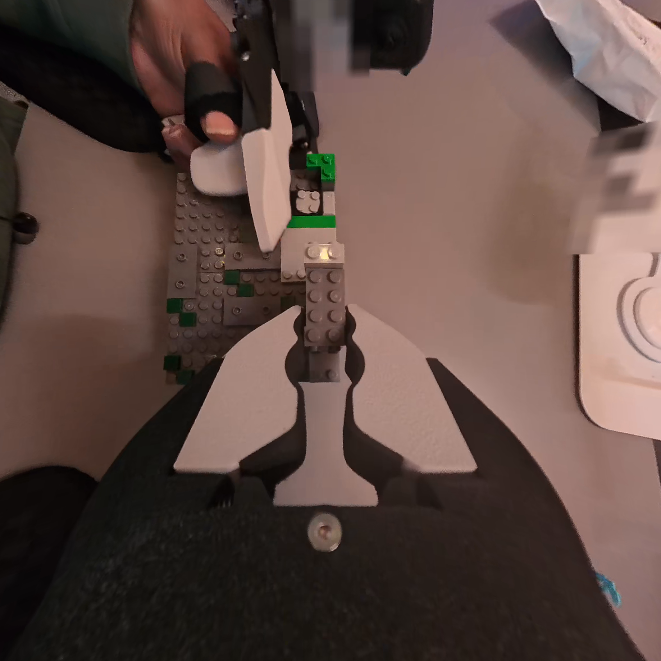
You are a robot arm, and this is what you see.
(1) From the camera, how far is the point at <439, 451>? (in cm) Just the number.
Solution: 6.7
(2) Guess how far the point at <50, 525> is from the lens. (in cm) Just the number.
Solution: 17.2
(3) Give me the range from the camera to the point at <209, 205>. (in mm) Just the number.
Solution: 174
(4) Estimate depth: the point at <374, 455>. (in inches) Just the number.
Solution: 2.7
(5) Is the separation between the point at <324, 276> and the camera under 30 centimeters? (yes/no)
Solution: yes
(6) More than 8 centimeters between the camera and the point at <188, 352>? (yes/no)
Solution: yes
